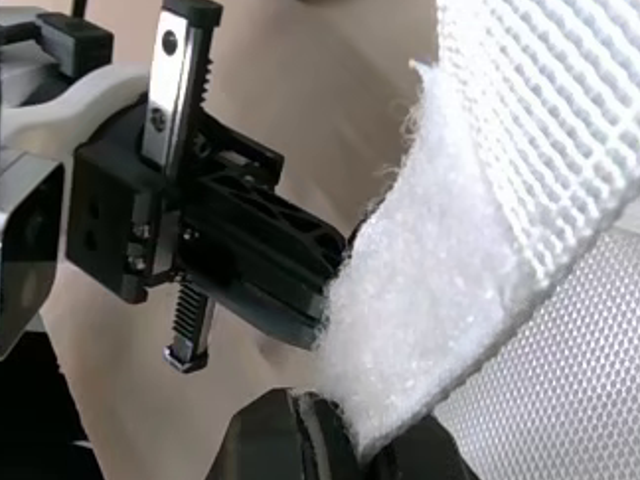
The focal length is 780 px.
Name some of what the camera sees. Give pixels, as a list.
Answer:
- white strap [573, 115]

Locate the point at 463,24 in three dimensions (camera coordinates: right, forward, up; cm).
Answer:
(1.2, 7.1, 1.9)

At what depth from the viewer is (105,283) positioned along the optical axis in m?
0.22

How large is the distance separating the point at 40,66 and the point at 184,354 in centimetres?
10.1

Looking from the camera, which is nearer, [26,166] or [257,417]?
[257,417]

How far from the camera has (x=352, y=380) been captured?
0.08 meters

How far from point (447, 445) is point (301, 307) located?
129mm

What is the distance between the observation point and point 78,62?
0.22m

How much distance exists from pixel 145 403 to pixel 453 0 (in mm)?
266

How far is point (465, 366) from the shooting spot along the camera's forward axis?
0.07 m

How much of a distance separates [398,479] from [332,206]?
0.627 ft

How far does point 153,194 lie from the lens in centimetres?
20.1

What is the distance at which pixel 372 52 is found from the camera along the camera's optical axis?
257 mm

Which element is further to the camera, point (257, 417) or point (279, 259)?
point (279, 259)

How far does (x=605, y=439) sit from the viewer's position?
160mm

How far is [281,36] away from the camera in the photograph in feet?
0.98

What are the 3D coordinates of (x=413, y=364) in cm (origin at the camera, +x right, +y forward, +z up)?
(0.9, 7.1, -1.2)
